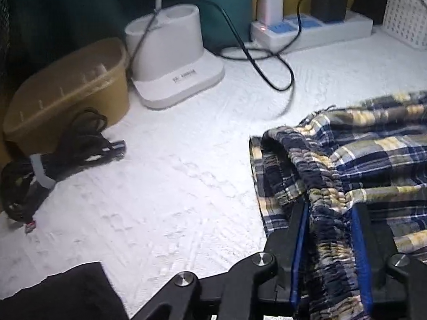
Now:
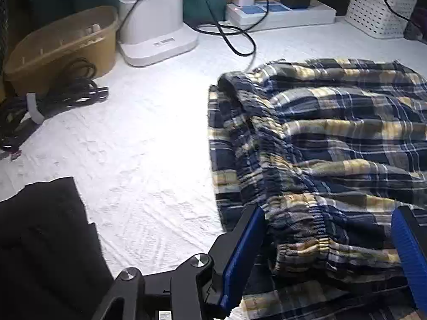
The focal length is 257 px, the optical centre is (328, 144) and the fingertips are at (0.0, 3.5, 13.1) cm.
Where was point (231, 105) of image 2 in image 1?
[281, 171]
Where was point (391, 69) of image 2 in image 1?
out of view
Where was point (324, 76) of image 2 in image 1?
[385, 118]
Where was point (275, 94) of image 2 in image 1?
[335, 149]
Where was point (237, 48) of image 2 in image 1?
[272, 80]
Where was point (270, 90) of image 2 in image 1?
[327, 143]
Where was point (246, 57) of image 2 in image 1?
[284, 92]
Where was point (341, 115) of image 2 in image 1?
[412, 173]
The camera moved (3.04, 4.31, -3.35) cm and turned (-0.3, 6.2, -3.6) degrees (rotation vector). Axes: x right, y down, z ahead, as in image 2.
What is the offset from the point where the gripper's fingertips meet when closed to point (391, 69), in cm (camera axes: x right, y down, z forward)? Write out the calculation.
Match in image 1: out of view, so can't triangulate
Estimated depth: about 26.0 cm
Right of the camera: about 6.7 cm
Down from the camera: about -8.0 cm
From the fingertips = (right, down, depth) - fingertips = (6.7, -8.0, 26.0) - (0.0, 3.5, 13.1) = (6.7, -11.5, 12.9) cm
Between the fingers? no
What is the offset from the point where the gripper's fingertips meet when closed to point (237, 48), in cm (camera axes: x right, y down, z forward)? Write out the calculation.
Match in image 1: (272, 80)
Lens distortion: too large to triangulate
Estimated depth: about 30.2 cm
Right of the camera: about -11.8 cm
Down from the camera: about -12.5 cm
From the fingertips = (right, down, depth) - fingertips = (-11.8, -12.5, 30.2) - (0.0, 3.5, 13.1) = (-11.8, -16.0, 17.1) cm
Between the fingers? no
